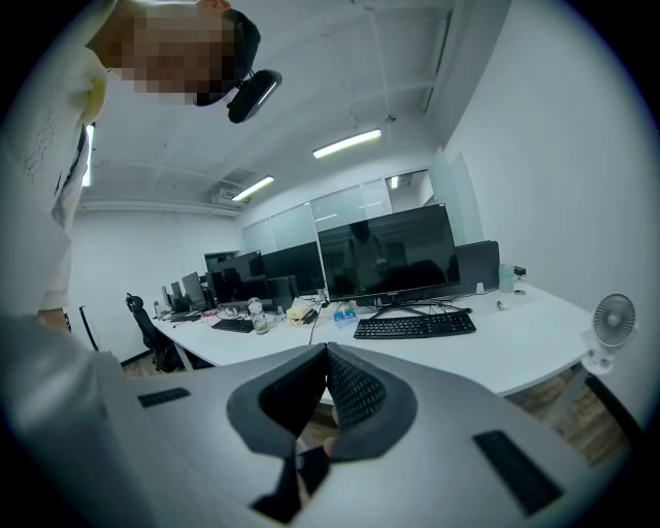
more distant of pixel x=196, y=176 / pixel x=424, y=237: pixel x=196, y=176
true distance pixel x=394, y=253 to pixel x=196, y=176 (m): 4.15
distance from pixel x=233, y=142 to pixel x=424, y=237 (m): 3.47
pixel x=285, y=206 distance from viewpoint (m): 3.50
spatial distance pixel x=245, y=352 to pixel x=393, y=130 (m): 4.02
